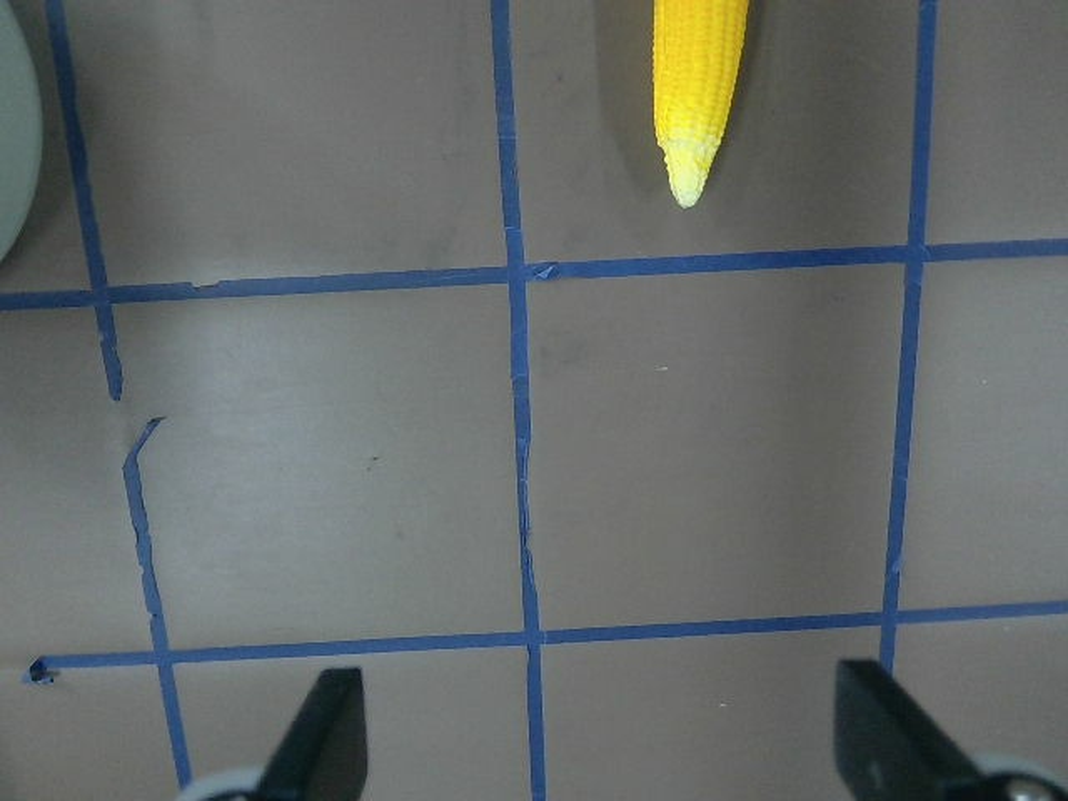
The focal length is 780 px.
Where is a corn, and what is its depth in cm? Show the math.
Position in the image: (698, 34)
Edges: (654, 102), (729, 104)
Size in pixels = sqrt((729 - 654)**2 + (104 - 102)**2) = 75 px
True size ~ 3.9 cm
Depth = focal length * true size / size in pixels = 780 * 3.9 / 75 = 40.6 cm
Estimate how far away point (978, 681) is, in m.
0.535
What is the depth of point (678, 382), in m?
0.478
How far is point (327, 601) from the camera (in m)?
0.509
